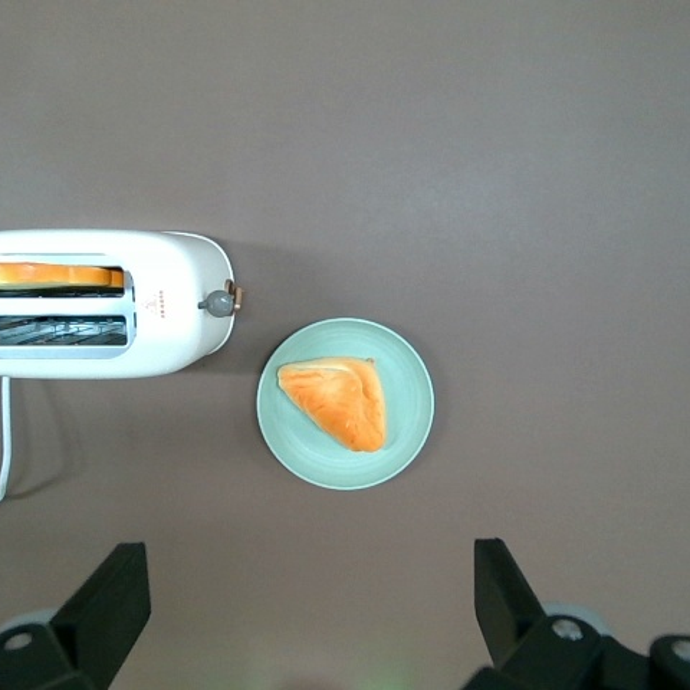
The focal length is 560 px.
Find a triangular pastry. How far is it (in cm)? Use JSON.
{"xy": [338, 403], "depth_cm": 60.0}
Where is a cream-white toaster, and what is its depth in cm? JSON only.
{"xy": [180, 308], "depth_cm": 47.3}
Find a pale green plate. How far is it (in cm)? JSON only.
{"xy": [411, 411], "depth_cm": 64.1}
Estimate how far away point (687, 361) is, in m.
0.64
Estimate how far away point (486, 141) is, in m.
0.61
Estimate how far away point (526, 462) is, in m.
0.66
